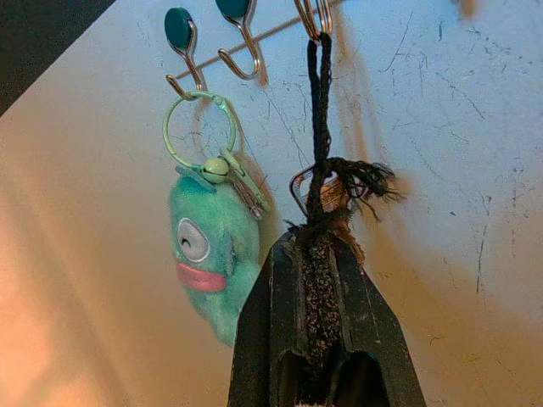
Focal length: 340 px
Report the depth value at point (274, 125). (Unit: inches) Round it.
Roughly 6 inches.
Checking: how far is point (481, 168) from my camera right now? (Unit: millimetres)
Roughly 116 millimetres.
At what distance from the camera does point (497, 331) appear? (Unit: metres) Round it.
Roughly 0.13 metres.
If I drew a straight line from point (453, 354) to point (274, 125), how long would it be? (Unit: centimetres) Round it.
Roughly 13 centimetres.
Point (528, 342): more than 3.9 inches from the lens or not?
Yes.
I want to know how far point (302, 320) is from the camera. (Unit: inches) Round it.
Roughly 3 inches.
